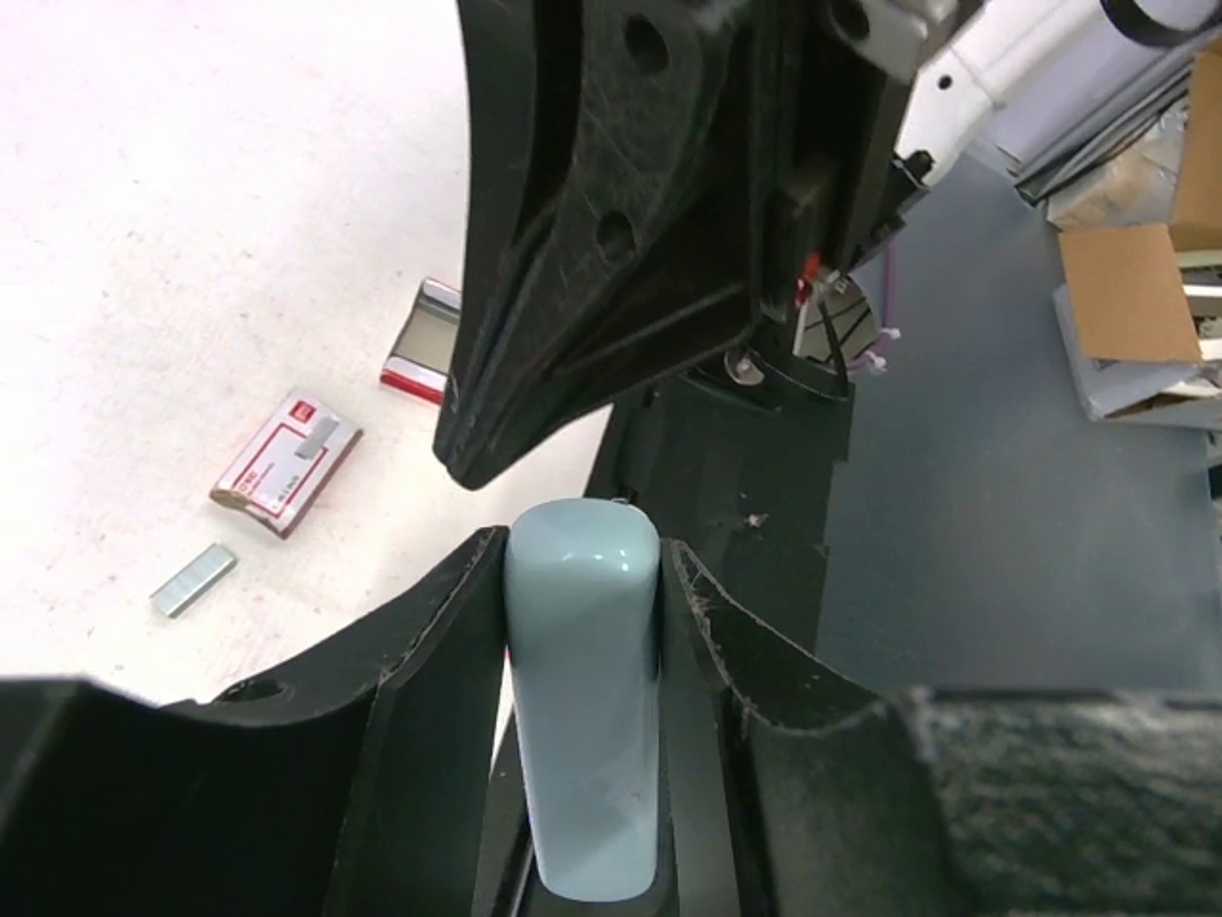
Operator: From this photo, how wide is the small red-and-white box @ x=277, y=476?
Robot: The small red-and-white box @ x=277, y=476 measures 42 millimetres across.
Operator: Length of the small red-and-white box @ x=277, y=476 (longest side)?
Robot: Lengthwise, the small red-and-white box @ x=277, y=476 comes in at around 64 millimetres.
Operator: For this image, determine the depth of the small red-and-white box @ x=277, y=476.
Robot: The small red-and-white box @ x=277, y=476 is at a depth of 362 millimetres.
